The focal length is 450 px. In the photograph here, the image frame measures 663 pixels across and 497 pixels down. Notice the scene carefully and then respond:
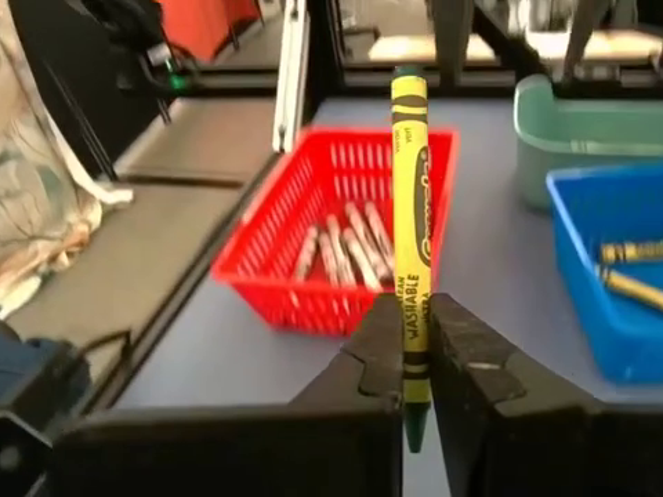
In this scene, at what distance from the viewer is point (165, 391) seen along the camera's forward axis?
0.257 meters

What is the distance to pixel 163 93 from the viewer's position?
0.559 m

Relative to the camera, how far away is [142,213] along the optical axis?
1.861m

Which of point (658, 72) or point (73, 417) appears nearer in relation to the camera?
point (73, 417)

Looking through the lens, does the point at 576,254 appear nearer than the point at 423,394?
No

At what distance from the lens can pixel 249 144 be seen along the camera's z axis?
2.151 m

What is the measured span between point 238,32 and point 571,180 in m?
3.427

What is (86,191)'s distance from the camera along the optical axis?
1.826 meters

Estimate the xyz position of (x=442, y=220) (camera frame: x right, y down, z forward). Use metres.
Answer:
(0.062, -0.016, 0.243)

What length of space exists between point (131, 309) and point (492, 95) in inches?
52.75

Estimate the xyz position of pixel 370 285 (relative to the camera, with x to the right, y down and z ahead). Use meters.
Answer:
(0.024, 0.022, 0.269)

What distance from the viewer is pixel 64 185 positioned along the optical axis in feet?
5.781

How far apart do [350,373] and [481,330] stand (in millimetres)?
29

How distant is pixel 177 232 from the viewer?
5.666 feet

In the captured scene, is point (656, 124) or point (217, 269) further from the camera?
point (656, 124)

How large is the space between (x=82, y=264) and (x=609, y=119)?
1755mm

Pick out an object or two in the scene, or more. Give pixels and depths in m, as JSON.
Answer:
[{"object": "yellow crayon", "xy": [410, 249], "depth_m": 0.104}]

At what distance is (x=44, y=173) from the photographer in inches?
67.09
